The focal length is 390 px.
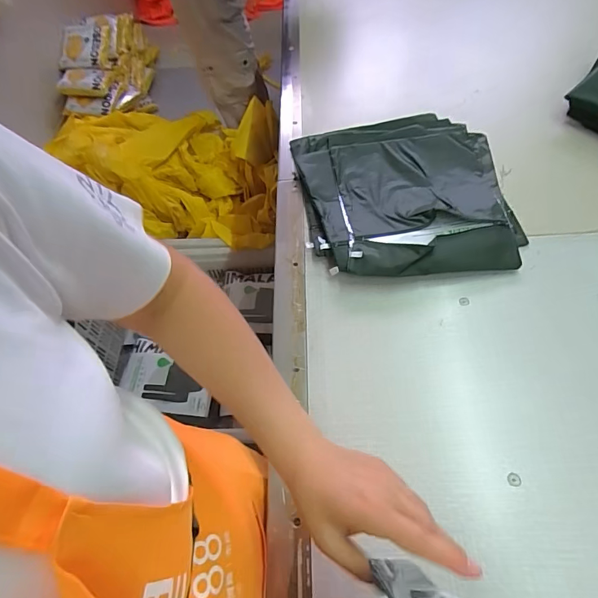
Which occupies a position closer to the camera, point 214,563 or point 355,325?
point 214,563

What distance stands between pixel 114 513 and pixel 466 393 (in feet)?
1.46

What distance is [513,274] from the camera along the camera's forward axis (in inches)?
23.34

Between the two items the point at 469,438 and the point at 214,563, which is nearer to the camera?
the point at 214,563

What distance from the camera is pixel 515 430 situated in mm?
482

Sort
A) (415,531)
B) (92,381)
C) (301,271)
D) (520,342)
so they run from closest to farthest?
(92,381)
(415,531)
(520,342)
(301,271)

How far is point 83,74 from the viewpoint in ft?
5.98

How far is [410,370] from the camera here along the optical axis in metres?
0.54

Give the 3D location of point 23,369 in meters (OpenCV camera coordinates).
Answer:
(-0.126, 0.032, 0.179)

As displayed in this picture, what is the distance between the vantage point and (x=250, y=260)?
1190 mm

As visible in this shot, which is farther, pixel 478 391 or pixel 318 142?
pixel 318 142

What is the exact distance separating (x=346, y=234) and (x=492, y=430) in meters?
0.35

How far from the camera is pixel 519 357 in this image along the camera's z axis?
53.5cm

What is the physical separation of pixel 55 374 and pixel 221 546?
0.23 m

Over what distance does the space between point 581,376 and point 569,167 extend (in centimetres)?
41.0

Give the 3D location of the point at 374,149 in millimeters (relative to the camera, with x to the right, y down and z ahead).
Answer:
(146, -288, 752)

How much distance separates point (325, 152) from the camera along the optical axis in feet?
2.47

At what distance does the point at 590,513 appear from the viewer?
42.9 centimetres

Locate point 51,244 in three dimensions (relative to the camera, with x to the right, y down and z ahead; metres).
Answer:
(-0.135, -0.030, 0.212)

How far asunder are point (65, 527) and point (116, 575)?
0.162 feet

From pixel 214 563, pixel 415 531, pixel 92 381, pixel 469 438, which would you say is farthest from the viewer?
pixel 469 438

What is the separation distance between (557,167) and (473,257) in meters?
0.29

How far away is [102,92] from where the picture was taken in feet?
5.99
